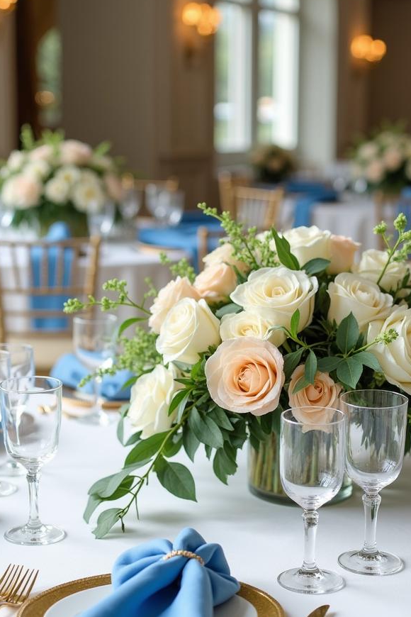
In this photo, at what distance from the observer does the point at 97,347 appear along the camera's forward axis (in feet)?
6.60

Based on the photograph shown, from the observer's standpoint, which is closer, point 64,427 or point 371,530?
point 371,530

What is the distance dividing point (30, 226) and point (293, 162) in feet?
17.6

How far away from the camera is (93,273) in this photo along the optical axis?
12.3ft

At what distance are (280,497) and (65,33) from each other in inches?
331

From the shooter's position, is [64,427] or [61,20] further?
[61,20]

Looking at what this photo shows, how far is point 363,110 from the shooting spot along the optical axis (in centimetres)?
1211

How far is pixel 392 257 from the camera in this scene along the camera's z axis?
4.91ft

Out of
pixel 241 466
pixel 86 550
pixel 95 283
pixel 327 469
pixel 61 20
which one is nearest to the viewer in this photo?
pixel 327 469

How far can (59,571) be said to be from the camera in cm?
127

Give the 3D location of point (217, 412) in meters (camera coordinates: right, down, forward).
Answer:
(0.02, 0.14, 1.39)

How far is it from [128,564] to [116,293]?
286 cm

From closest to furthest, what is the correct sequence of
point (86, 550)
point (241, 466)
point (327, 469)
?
point (327, 469) < point (86, 550) < point (241, 466)

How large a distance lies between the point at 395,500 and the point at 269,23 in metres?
10.2

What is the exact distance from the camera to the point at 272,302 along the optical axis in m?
1.37

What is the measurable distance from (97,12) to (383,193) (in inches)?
139

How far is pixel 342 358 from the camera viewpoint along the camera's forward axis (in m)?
1.37

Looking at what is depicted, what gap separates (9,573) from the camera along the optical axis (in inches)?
49.5

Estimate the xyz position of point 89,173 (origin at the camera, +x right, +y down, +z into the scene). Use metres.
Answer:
(-0.49, -0.57, 4.40)

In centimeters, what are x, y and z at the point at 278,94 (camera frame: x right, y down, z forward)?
(81, -236, 1150)

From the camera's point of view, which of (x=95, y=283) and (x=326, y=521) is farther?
(x=95, y=283)

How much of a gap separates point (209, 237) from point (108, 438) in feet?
8.73

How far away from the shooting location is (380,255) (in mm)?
1529
